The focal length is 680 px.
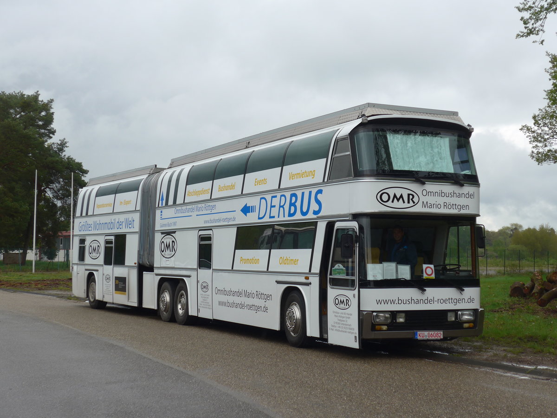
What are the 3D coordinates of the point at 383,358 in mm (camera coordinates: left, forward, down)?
(-1697, 11055, 2409)

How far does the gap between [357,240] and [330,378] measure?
98.0 inches

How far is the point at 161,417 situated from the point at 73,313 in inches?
543

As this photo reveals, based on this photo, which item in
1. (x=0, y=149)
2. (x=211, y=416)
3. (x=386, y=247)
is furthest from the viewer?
(x=0, y=149)

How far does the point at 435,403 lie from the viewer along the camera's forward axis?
24.3 feet

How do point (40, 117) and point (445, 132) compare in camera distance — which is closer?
point (445, 132)

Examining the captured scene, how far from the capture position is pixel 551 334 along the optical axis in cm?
1295

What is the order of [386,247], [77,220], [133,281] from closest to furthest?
[386,247]
[133,281]
[77,220]

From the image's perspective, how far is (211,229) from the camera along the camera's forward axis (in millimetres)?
15781

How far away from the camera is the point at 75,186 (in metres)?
66.8

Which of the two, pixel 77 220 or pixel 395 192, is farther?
pixel 77 220

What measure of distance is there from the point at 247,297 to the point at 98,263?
9335 mm

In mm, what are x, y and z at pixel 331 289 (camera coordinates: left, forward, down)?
(-875, 11375, 1338)

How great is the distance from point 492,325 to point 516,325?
518mm

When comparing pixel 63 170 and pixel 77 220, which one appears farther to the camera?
pixel 63 170

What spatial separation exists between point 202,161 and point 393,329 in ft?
26.6

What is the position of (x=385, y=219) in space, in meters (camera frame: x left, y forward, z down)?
(-1.71, 10.90, 0.17)

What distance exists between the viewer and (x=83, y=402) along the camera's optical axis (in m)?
7.48

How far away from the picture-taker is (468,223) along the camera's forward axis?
11.4 m

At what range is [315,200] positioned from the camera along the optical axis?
473 inches

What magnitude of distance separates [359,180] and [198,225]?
6.43m

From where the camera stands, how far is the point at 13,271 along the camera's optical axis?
53.7 meters

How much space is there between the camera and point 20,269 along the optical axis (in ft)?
184
